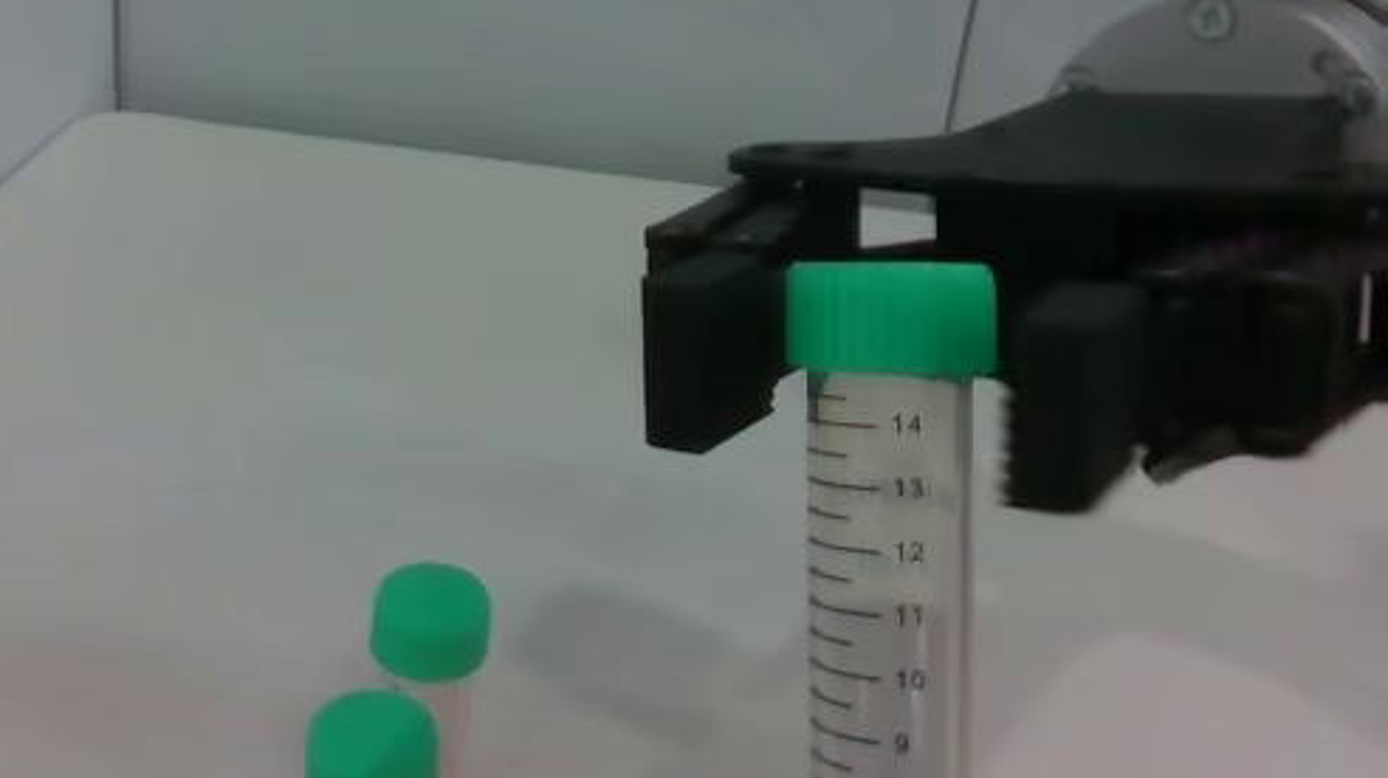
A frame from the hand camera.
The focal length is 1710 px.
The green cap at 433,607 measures 2.0 centimeters across.
